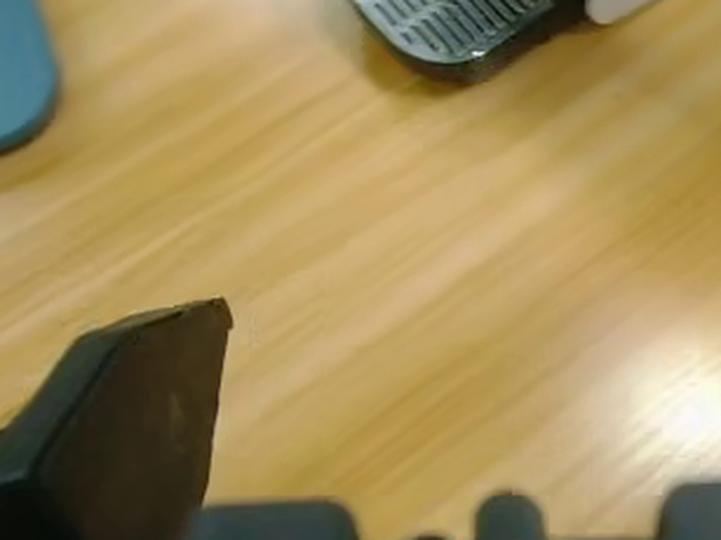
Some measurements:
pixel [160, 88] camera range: 0.359 m
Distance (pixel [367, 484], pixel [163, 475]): 0.191 m
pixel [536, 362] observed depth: 0.294 m
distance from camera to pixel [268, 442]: 0.293 m
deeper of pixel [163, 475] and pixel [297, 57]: pixel [297, 57]
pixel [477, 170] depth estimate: 0.331 m
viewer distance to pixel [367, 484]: 0.282 m
